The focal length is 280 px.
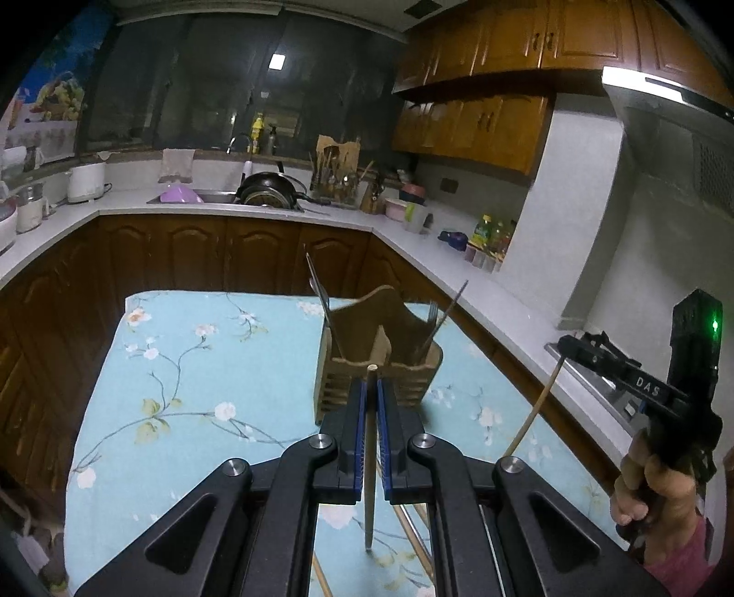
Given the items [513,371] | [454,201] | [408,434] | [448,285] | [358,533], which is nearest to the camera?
[408,434]

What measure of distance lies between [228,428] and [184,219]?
1.168 metres

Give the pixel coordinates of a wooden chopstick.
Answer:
(369,459)

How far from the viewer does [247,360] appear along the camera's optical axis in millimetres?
455

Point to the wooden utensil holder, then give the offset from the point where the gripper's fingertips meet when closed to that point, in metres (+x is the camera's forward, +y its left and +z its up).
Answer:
(380, 353), offset (0.236, -0.018, -0.016)

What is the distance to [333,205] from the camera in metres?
1.749

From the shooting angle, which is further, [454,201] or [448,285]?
[454,201]

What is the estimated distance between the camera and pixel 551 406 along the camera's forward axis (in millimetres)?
574

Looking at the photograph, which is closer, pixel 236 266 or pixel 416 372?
pixel 416 372

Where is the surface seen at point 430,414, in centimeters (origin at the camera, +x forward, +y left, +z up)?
(43.1, -10.1, -15.7)

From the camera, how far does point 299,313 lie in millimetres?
624

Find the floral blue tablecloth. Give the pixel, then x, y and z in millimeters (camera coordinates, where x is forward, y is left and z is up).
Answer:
(206, 367), at (415, 258, -86)

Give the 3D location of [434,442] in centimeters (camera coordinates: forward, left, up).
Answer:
(7.6, -1.9, -3.6)

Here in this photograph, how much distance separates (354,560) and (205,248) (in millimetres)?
1369

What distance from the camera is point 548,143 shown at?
848 millimetres

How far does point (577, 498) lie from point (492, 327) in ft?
1.835

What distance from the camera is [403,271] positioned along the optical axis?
4.232 ft

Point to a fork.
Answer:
(434, 316)

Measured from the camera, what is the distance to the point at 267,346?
1.642 feet

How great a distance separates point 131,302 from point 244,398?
377mm

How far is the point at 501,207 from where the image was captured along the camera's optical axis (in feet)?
4.520
